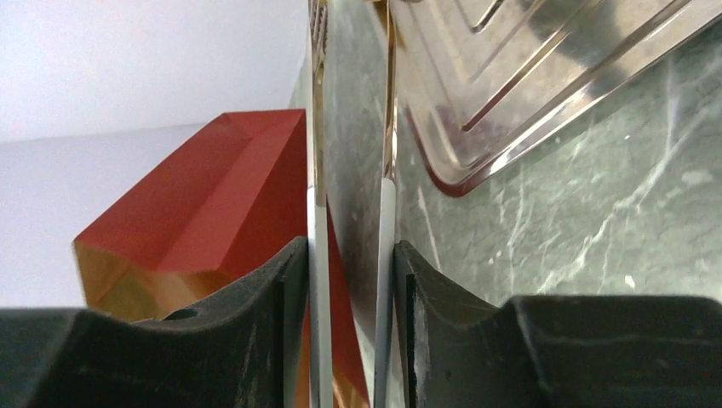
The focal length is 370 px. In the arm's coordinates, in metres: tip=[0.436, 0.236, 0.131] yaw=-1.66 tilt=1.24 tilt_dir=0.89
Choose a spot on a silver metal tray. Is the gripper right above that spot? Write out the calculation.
Silver metal tray: at (512, 63)
Going straight down, the gripper lands at: (566, 210)
Gap right in the image ≈ -0.045 m
Gap up in the image ≈ 0.074 m
Image right, in the arm's axes = (cos(yaw), sin(yaw)) = (cos(-1.66), sin(-1.66)) = (-0.089, -0.996)
Image up, in the arm's axes = (-sin(yaw), cos(yaw)) = (0.996, -0.089)
Move = gap right × image right + gap up × image up = -0.045 × (-0.089, -0.996) + 0.074 × (0.996, -0.089) = (0.078, 0.038) m
Goal = tip + move = (0.436, 0.236) + (0.078, 0.038) = (0.514, 0.274) m
Distance to move = √(0.078² + 0.038²) = 0.087 m
Lined up (within 0.02 m)? 0.087 ≥ 0.02, so no
